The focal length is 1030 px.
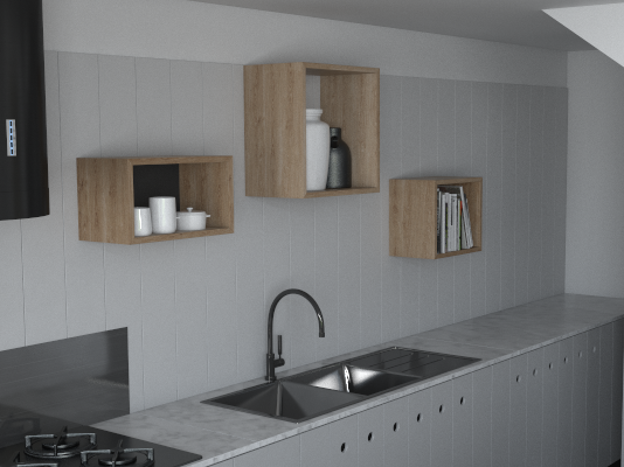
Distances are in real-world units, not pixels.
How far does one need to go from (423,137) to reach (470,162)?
44 centimetres

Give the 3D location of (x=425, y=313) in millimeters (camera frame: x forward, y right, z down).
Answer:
(4873, 542, 380)

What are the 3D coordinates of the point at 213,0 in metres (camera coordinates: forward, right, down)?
(3.63, -0.35, -0.81)

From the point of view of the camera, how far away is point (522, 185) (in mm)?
5538

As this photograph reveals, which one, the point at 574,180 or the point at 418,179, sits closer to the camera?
the point at 418,179

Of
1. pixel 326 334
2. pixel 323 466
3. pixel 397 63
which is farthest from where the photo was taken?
pixel 397 63

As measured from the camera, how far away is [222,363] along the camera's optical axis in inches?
151

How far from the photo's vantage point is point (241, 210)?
387 centimetres

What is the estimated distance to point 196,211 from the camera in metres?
3.41

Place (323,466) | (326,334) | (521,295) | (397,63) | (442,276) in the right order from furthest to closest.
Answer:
1. (521,295)
2. (442,276)
3. (397,63)
4. (326,334)
5. (323,466)

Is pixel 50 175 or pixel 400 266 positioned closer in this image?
pixel 50 175

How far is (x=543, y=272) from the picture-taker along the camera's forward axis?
579 centimetres

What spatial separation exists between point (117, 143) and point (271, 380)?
1121 mm

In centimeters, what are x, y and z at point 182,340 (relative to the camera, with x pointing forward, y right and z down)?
(368, -45, 38)

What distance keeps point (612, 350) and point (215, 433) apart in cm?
267

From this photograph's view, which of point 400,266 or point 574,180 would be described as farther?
point 574,180

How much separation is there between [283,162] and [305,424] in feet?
3.17

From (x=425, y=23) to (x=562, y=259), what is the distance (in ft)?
6.97

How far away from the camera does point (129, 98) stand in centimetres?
343

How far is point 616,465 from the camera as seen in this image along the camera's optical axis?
533 cm

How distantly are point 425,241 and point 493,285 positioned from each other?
39.9 inches

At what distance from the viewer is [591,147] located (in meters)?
5.83

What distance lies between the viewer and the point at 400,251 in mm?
4572
